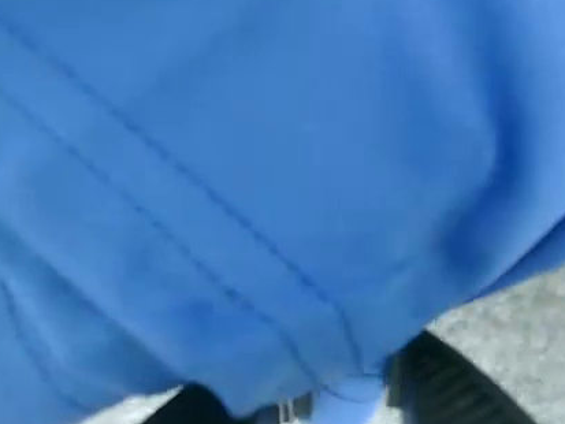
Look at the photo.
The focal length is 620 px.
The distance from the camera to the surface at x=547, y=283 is 12.9 cm.
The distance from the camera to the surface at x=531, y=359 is 14.1 cm.
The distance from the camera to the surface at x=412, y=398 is 10.1 cm.
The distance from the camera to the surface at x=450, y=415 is 9.5 cm.
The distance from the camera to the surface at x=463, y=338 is 13.4 cm.
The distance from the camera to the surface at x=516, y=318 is 13.3 cm.
